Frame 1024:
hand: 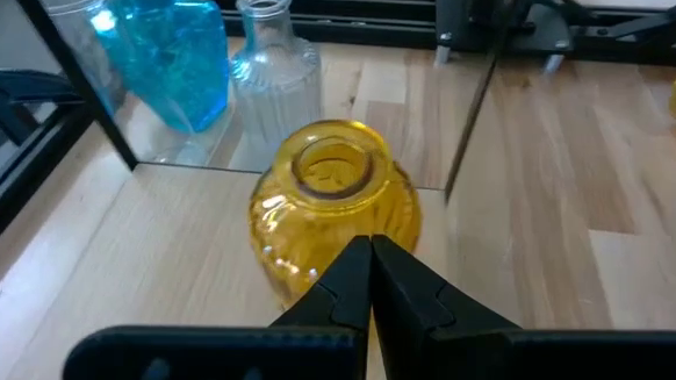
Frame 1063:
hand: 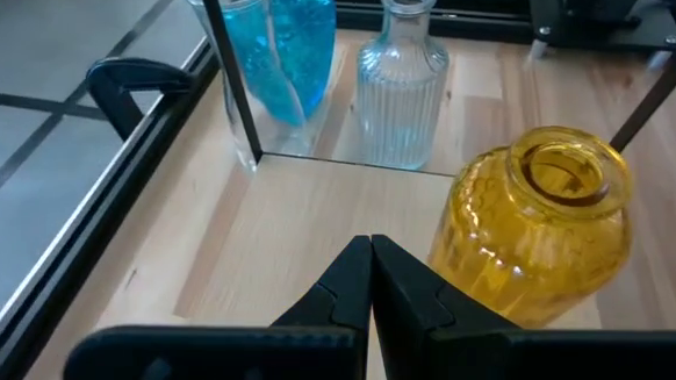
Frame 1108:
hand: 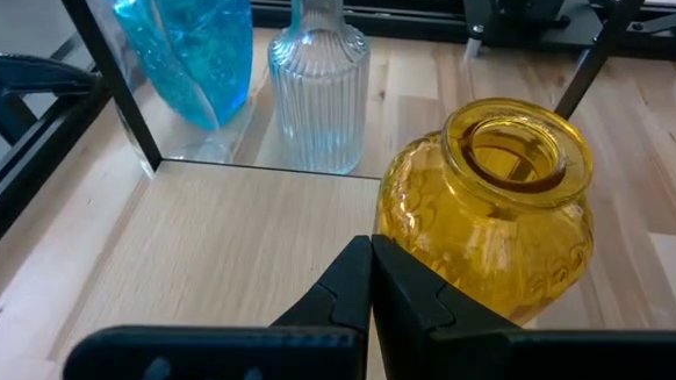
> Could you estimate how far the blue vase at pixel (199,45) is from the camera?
23.4 cm
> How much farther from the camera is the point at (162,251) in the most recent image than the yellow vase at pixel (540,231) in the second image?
6.1 cm
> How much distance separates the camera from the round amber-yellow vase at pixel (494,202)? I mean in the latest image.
10.9 cm
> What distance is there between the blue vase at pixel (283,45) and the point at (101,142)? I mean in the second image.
163.7 cm
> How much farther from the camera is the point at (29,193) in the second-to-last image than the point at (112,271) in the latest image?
125.8 cm
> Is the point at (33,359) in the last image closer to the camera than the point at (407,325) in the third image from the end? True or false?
false
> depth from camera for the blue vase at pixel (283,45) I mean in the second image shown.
26.1 cm
